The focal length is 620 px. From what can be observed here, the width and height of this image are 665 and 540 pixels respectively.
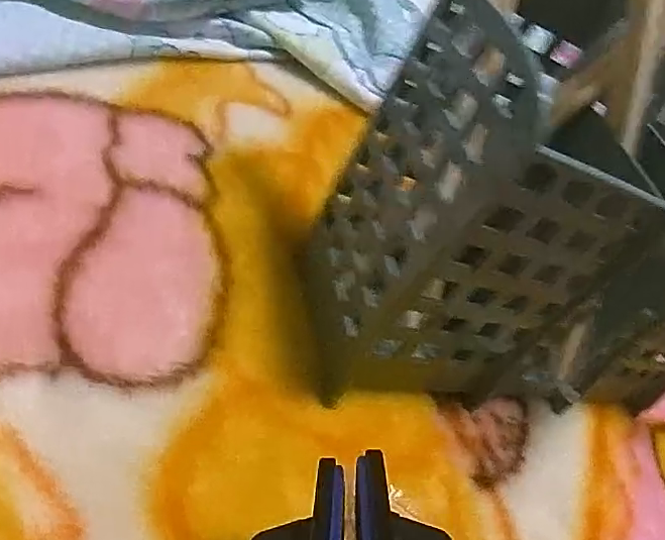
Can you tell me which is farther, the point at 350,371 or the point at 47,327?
the point at 350,371

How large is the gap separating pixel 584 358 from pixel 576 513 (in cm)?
6.0

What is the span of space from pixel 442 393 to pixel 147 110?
167mm

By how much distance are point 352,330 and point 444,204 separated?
0.056m

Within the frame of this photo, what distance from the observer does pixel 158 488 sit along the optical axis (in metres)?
0.152

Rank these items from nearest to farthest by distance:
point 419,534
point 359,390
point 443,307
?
point 419,534 → point 443,307 → point 359,390

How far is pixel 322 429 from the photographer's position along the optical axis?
0.615ft

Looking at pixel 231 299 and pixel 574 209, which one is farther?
pixel 231 299

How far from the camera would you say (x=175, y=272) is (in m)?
0.202

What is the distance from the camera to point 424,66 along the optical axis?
0.176 metres

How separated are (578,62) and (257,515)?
0.178 metres

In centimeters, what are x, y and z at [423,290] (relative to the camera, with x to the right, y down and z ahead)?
(2.5, 0.5, 16.9)

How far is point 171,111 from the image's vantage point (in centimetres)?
25.8

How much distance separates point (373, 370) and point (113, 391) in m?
0.082

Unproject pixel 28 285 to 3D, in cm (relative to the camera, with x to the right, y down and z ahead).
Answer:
(-9.2, 0.3, 17.3)

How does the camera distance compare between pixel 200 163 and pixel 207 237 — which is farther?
pixel 200 163

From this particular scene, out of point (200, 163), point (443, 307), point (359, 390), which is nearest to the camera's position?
point (443, 307)

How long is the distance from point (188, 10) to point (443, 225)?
0.669 feet

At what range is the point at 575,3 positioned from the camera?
0.592 ft

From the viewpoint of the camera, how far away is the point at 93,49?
0.838 feet

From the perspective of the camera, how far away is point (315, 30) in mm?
330

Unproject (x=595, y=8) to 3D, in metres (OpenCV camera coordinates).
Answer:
(0.087, -0.089, 0.183)

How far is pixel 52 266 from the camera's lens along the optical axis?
18.2 cm
